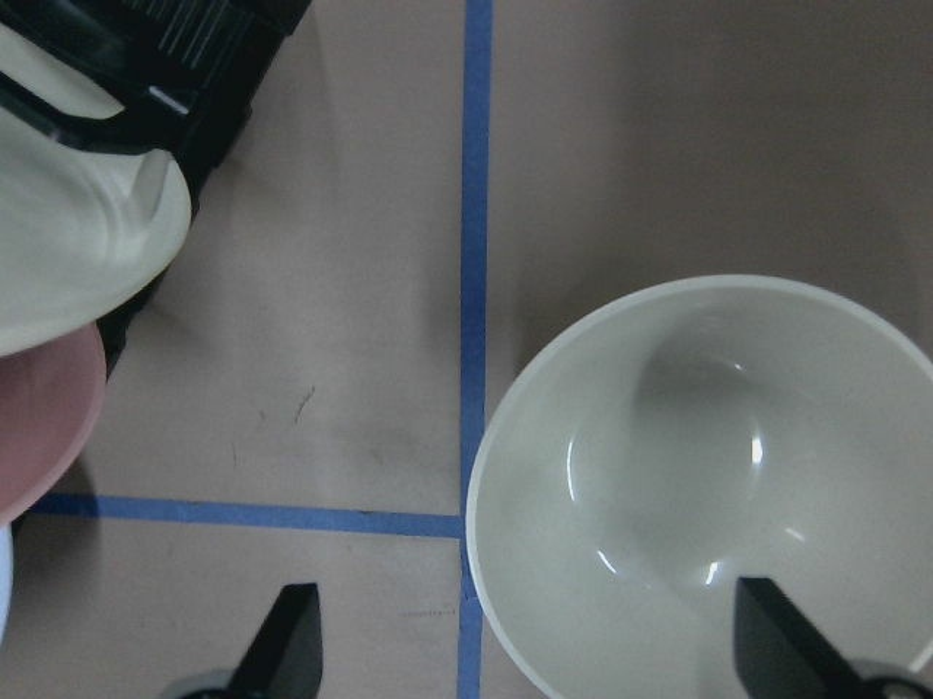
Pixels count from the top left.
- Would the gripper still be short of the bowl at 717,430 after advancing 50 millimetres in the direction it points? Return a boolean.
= true
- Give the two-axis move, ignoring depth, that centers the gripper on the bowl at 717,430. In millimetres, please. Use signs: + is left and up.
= -83, +17
